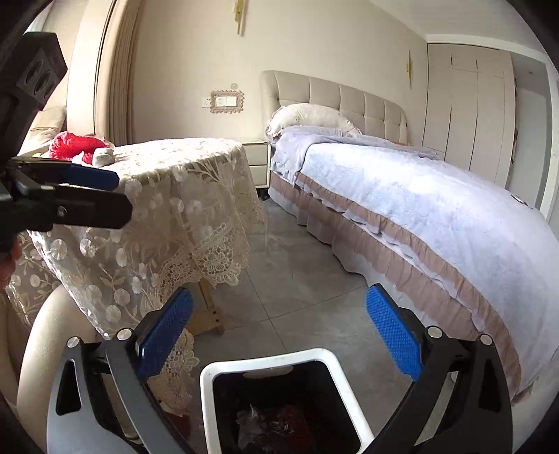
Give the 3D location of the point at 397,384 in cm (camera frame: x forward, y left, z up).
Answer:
(43.5, -34.6, -44.9)

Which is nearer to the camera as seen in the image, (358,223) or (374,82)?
(358,223)

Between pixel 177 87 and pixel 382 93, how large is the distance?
2170mm

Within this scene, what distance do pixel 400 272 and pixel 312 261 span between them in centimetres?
43.4

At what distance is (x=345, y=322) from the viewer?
671mm

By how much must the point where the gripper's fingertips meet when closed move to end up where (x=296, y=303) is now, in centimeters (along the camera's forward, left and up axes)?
(62.3, -6.4, -22.9)

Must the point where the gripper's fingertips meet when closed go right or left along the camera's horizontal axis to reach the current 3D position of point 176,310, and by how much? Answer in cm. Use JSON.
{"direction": "left", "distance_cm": 4.9}

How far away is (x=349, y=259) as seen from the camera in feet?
2.981

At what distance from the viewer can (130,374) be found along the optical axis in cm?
4.3

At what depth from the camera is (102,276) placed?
0.195m

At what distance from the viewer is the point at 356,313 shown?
2.307 ft

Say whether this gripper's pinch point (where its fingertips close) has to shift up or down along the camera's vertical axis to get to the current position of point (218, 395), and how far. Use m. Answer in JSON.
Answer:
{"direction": "down", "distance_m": 0.209}

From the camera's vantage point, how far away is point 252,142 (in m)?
1.426

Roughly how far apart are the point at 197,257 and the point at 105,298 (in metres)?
0.159

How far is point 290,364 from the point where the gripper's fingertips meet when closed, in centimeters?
22.0

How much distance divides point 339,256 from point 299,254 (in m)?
0.194

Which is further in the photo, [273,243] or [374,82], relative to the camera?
[374,82]

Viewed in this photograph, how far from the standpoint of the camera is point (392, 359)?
51.6cm

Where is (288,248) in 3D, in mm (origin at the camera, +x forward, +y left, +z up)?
(1081, -47, -87)

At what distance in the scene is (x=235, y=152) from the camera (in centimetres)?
39.6

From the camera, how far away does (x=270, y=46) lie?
4.418 ft

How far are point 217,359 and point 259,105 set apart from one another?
1795mm

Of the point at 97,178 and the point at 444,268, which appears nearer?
the point at 97,178

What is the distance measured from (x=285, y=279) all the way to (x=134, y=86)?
68.99 inches

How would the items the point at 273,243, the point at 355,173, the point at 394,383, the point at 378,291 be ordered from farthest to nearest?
the point at 273,243 → the point at 355,173 → the point at 394,383 → the point at 378,291

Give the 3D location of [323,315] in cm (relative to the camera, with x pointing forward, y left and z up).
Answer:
(70.0, -15.5, -29.6)

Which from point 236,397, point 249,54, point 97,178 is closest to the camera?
point 97,178
